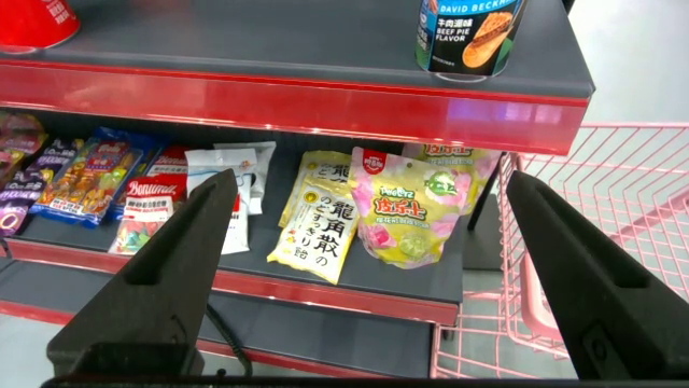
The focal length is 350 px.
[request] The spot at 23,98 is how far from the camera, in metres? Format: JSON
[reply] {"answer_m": 0.30}
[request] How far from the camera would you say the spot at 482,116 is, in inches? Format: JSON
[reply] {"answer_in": 10}
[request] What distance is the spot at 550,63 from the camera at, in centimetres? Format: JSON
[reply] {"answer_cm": 25}
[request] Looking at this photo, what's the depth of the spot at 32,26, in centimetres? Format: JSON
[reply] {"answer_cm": 28}
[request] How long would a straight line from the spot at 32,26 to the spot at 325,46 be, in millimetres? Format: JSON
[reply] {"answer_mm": 232}
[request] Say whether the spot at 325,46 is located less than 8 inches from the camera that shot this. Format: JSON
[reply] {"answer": false}
